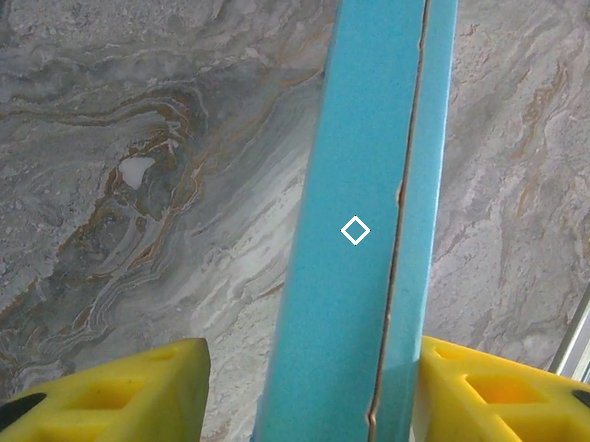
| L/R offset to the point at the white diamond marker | right 1.1cm |
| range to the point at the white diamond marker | 8.1cm |
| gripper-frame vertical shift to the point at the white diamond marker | up 3.5cm |
